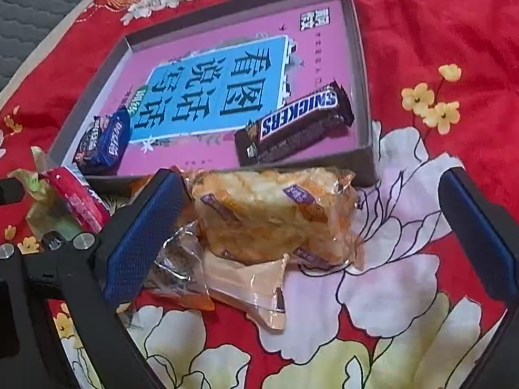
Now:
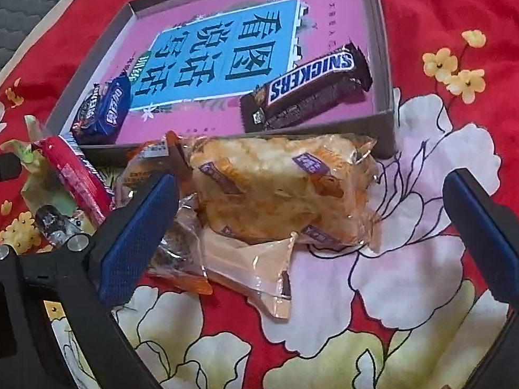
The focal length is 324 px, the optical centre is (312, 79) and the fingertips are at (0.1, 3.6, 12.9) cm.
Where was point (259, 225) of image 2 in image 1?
[255, 248]
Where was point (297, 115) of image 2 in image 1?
[286, 150]
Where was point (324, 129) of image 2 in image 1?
[310, 163]
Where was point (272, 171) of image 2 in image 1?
[265, 201]
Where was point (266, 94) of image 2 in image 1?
[258, 130]
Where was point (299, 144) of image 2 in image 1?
[289, 177]
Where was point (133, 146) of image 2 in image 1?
[136, 178]
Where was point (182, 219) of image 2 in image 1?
[185, 244]
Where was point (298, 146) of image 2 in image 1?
[288, 179]
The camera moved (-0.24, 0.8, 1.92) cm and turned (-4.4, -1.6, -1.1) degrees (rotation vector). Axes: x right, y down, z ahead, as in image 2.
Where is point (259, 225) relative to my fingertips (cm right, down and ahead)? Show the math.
Same point in image 1: (255, 248)
Lens distortion: too large to triangulate
Estimated depth ≈ 13.6 cm
Right of the camera ≈ -2.4 cm
Down from the camera ≈ 6.7 cm
From the fingertips = (right, down, depth) - fingertips = (-2.4, 6.7, 13.6) - (0.1, 3.6, 12.9) = (-2.5, 3.1, 0.7) cm
If I closed now, would that point be between the fingertips? no
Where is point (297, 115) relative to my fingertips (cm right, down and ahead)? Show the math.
Same point in image 1: (286, 150)
Lens distortion: small
Corrected for the turn = (286, 150) rotated by (4.4, 1.6, 1.1) degrees = (294, 124)
Disparity in y = 124 - 115 = 9 px, too small to triangulate
Estimated depth ≈ 19.0 cm
Right of the camera = (x - centre x) × depth / focal length = (297 - 312) × 19.0 / 324 = -0.9 cm
Down from the camera = (y - centre y) × depth / focal length = (115 - 79) × 19.0 / 324 = 2.1 cm
From the fingertips = (right, down, depth) - fingertips = (-0.9, 2.1, 19.0) - (0.1, 3.6, 12.9) = (-1.0, -1.5, 6.1) cm
If I closed now, would that point be between the fingertips? no
